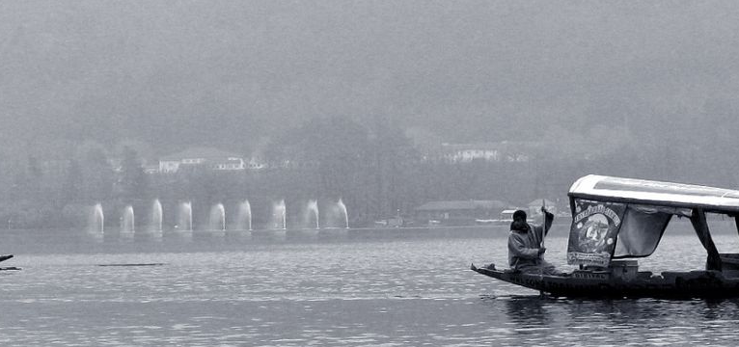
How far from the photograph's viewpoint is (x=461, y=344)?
237 feet

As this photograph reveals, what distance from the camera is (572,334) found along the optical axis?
244 ft

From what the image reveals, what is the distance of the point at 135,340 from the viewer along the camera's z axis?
7844cm

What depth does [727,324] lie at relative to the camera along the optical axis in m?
78.3
